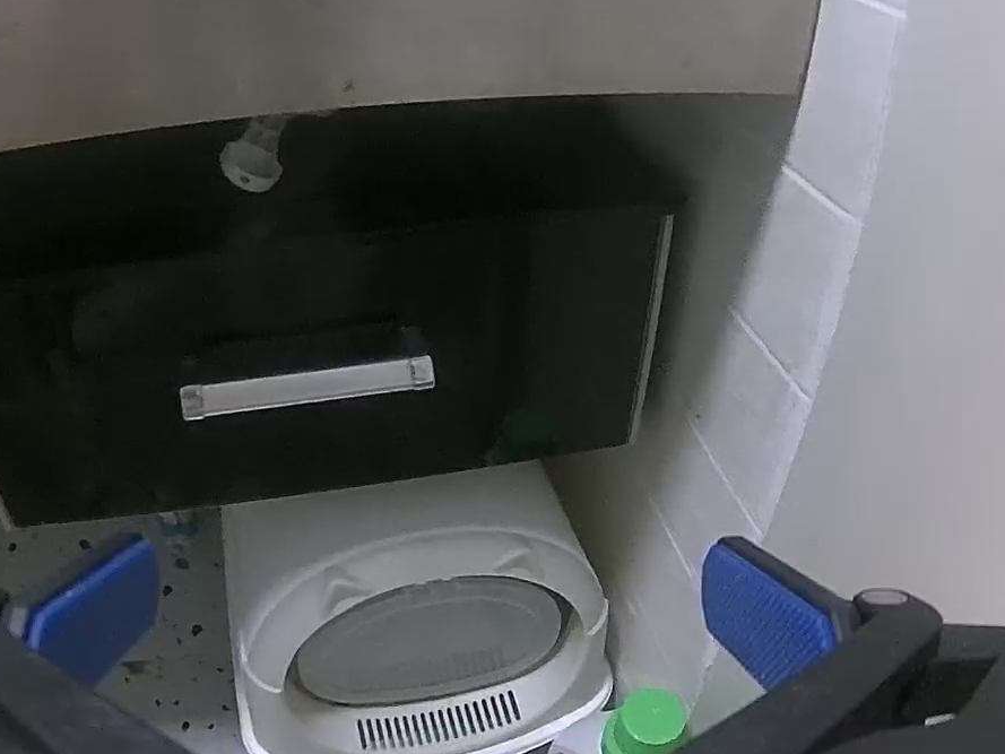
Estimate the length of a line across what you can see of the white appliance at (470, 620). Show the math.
True size ≈ 29.9 cm
Opposite edges: (234, 654), (605, 602)
Size in the image = √((605 - 234)² + (654 - 602)²) = 375 px
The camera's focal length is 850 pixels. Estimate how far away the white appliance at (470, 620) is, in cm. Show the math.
Depth = focal length · true size / size in the image = 850 · 29.9 / 375 = 67.8 cm
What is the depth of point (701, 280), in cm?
50.3
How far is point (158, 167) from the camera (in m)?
0.506
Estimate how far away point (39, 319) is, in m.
0.432
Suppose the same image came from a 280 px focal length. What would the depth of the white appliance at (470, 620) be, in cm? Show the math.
Depth = focal length · true size / size in the image = 280 · 29.9 / 375 = 22.3 cm
